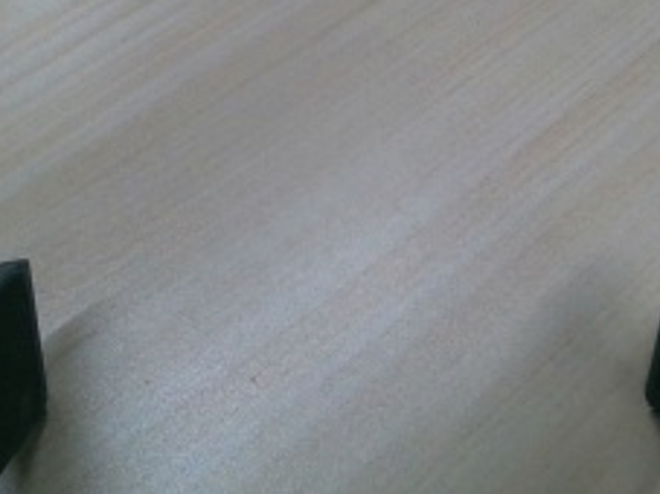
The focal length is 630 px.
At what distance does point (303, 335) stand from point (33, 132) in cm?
6.5

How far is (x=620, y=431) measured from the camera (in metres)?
0.098

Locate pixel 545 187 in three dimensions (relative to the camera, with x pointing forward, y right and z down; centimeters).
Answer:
(11.7, 3.9, -1.1)

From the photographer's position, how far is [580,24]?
136 mm

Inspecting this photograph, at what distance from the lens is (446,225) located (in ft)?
0.368

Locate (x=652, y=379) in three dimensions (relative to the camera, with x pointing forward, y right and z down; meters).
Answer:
(0.097, 0.048, 0.020)

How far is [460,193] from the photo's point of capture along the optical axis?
0.115 meters

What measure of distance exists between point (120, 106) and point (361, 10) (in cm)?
5.5

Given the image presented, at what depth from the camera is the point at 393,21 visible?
0.133 meters

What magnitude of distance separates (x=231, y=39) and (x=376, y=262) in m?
0.058

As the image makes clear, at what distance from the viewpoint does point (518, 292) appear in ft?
0.352

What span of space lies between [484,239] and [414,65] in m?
0.040

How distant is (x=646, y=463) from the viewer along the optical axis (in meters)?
0.096

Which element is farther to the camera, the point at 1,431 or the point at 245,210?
the point at 245,210

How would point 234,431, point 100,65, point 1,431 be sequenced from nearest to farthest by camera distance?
point 1,431 → point 234,431 → point 100,65

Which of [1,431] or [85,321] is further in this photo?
[85,321]

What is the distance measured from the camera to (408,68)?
12.8 cm

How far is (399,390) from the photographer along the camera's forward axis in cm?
9.8

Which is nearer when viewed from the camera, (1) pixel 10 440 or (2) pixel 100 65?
(1) pixel 10 440

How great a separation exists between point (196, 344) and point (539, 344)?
5.5 cm

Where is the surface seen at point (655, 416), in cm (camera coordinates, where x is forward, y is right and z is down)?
(9.9, 4.9, 2.6)

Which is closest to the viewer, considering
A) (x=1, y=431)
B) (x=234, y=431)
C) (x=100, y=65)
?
(x=1, y=431)

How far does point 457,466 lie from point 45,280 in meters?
0.072
